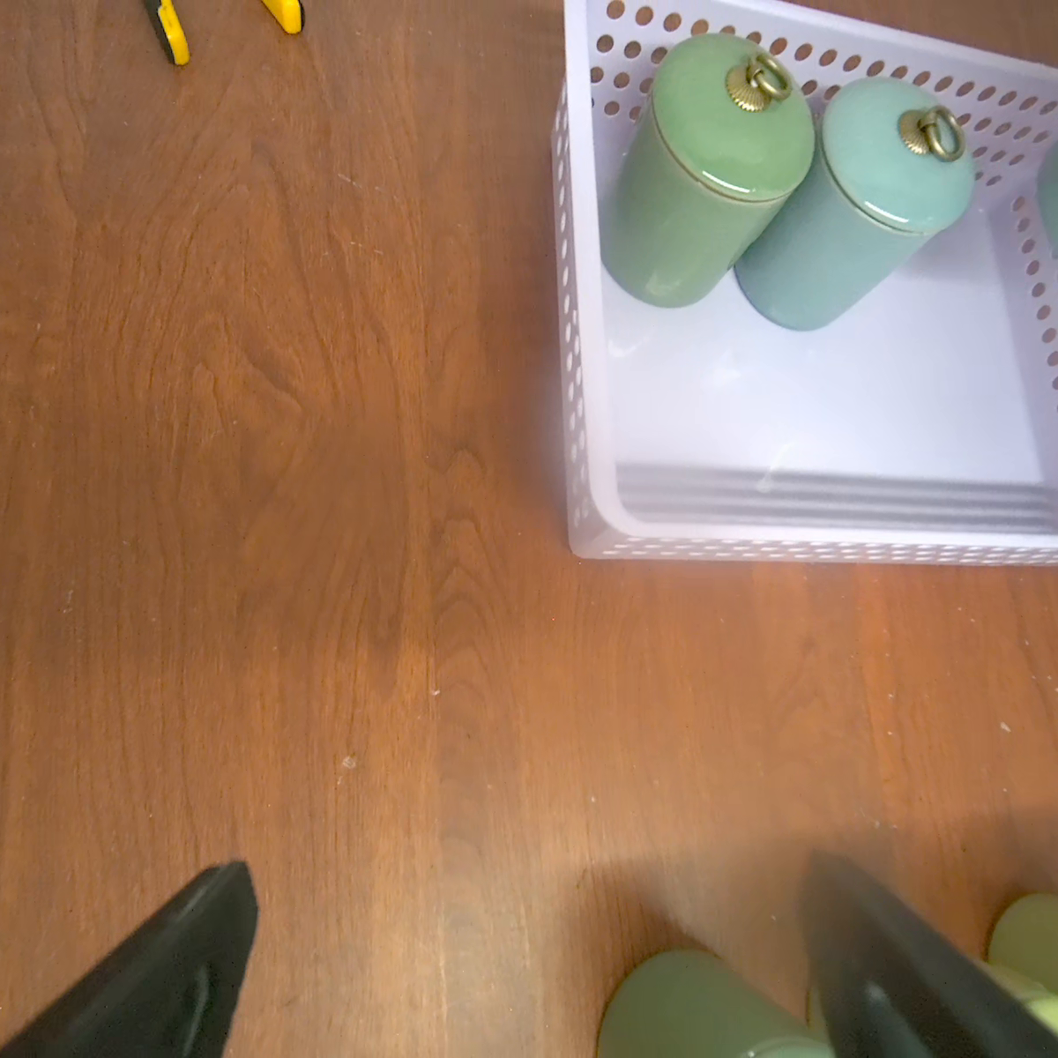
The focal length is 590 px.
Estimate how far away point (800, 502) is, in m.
0.33
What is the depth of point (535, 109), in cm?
34.6
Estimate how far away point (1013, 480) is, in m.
0.36
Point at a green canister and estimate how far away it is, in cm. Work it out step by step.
Pixel: (724, 145)
Opposite edges: (632, 144), (781, 206)
Size in the image = √((781 − 632)² + (206 − 144)²) = 161 px
Physical size ≈ 7.3 cm
Distance from the camera = focal length × physical size ÷ size in the image = 590 × 7.3 ÷ 161 = 26.8 cm
